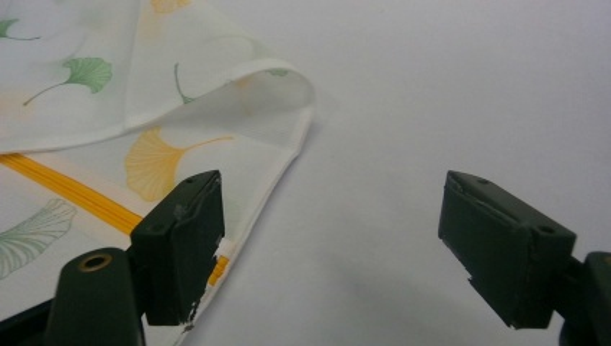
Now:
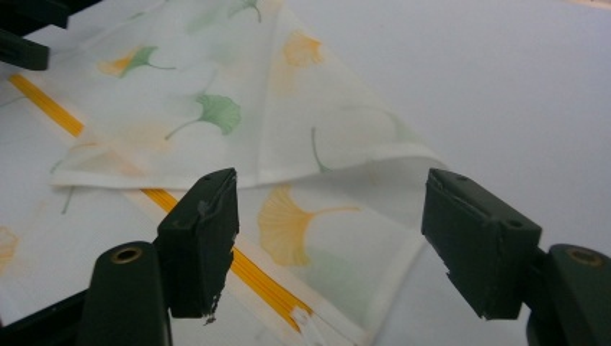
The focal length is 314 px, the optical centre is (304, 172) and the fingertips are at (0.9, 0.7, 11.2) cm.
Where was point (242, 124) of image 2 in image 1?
[113, 80]
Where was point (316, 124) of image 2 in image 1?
[179, 60]
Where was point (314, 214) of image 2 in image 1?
[187, 149]
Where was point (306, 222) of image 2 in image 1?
[177, 158]
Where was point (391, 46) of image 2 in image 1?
out of view
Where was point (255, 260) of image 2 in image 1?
[121, 200]
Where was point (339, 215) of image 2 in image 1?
[211, 145]
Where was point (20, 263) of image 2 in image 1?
out of view
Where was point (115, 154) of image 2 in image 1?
out of view
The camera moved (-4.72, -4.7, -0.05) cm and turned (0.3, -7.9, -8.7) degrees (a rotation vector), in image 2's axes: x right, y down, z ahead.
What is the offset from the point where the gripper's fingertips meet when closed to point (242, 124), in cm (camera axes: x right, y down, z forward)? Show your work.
In image 1: (113, 80)
Lens distortion: small
Without the rotation = (113, 80) rotated by (-0.3, 7.9, 8.7) degrees = (183, 65)
Shift in x = 183 - 242 = -59 px
Pixels from centre = 183 - 304 = -121 px
Depth = (focal length * move right - pixels from centre * move ahead) / shift = (314 * (-4.72) - (-121) * (-0.05)) / (-59) = (-1482.08 - 6.05) / (-59) = -1488.13 / (-59) = 25.2 cm
Right of the camera = (x - centre x) * depth / focal length = (242 - 304) * 25.2 / 314 = -5.0 cm
Down from the camera = (y - centre y) * depth / focal length = (124 - 172) * 25.2 / 314 = -3.9 cm
Offset = (right, down, depth) - fingertips = (-5.0, -3.9, 25.2) - (0.9, 0.7, 11.2) = (-5.9, -4.6, 14.0) cm
Between the fingers? no
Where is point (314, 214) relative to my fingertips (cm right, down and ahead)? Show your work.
In image 1: (187, 149)
Lens distortion: small
Without the rotation = (187, 149) rotated by (-0.3, 7.9, 8.7) degrees = (239, 138)
Shift in y = 138 - 214 = -76 px
Pixels from centre = 138 - 172 = -34 px
Depth = (focal length * move down - pixels from centre * move ahead) / shift = (314 * (-4.7) - (-34) * (-0.05)) / (-76) = (-1475.8 - 1.7) / (-76) = -1477.5 / (-76) = 19.4 cm
Right of the camera = (x - centre x) * depth / focal length = (314 - 304) * 19.4 / 314 = 0.6 cm
Down from the camera = (y - centre y) * depth / focal length = (214 - 172) * 19.4 / 314 = 2.6 cm
Offset = (right, down, depth) - fingertips = (0.6, 2.6, 19.4) - (0.9, 0.7, 11.2) = (-0.3, 1.9, 8.2) cm
Between the fingers? no
